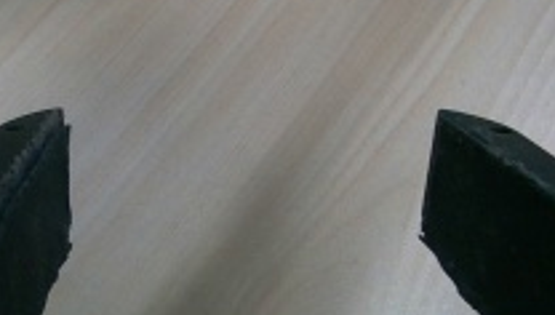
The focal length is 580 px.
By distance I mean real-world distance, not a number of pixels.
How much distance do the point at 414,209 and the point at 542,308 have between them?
9.4 centimetres

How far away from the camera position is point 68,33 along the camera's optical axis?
0.174 metres

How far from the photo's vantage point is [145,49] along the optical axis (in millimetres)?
176

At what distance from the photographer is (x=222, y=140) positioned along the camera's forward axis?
17.2 cm

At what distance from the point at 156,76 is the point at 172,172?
0.031 meters

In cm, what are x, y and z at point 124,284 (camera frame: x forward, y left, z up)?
(15.6, 4.2, -3.4)

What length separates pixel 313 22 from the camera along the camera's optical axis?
187 millimetres

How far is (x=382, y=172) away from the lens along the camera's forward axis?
0.576 feet

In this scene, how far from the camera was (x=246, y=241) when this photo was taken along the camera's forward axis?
0.164 m

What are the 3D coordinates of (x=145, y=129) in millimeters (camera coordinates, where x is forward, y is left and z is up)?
(169, 40, 8)

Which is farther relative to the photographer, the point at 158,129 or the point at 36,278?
the point at 158,129

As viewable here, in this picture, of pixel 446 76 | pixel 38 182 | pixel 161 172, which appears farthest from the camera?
pixel 446 76

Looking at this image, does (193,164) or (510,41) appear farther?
(510,41)

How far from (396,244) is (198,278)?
56mm

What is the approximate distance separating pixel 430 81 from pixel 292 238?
67 millimetres

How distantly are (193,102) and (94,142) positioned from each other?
0.104 feet

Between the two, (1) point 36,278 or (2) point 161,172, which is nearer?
(1) point 36,278

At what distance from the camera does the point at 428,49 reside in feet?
0.621

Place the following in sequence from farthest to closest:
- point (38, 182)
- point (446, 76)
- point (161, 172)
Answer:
point (446, 76) → point (161, 172) → point (38, 182)

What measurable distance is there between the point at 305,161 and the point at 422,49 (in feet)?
0.178

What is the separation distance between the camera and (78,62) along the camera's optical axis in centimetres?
17.2

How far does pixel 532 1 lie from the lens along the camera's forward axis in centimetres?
20.0

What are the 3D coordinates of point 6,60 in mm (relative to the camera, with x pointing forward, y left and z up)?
(169, 84, 30)
